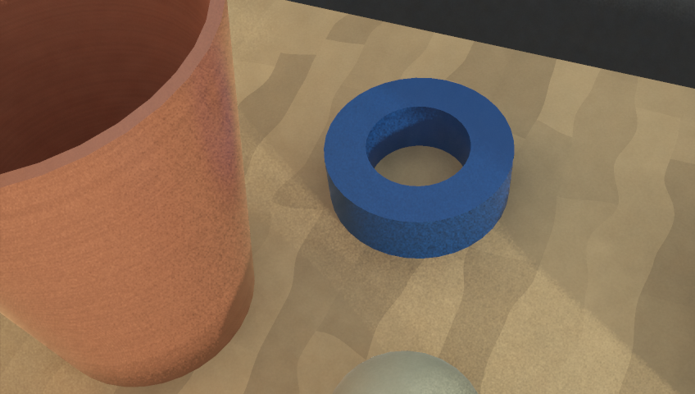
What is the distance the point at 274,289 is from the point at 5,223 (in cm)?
10.8

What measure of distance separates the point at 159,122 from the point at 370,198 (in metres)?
0.10

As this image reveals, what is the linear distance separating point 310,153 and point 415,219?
58 millimetres

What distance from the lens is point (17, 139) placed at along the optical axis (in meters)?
0.21

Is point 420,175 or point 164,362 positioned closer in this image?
point 164,362

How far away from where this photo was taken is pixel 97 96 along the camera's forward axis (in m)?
0.22

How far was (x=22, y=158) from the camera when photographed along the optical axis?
21.7 cm

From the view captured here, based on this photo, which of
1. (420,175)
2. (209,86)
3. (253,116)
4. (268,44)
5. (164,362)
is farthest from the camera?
(268,44)

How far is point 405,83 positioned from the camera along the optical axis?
25.6 centimetres

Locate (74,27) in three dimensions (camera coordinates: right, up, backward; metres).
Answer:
(-0.071, 0.044, -0.203)

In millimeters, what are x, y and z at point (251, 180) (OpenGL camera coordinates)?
(-32, 6, -262)

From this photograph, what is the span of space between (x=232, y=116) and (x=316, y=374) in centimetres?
8.3

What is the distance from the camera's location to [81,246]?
0.15 metres

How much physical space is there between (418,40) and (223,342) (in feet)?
0.46

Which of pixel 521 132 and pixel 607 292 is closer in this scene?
pixel 607 292

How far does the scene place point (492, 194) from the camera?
22.6 cm

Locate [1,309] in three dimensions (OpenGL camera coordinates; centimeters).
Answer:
(-7.9, -2.6, -17.8)

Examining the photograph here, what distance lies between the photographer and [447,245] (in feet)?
0.77

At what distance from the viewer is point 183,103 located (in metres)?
0.14

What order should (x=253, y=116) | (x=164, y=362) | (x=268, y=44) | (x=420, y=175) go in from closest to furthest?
(x=164, y=362)
(x=420, y=175)
(x=253, y=116)
(x=268, y=44)

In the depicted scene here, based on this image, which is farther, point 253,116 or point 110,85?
point 253,116

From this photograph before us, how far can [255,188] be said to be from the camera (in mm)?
259
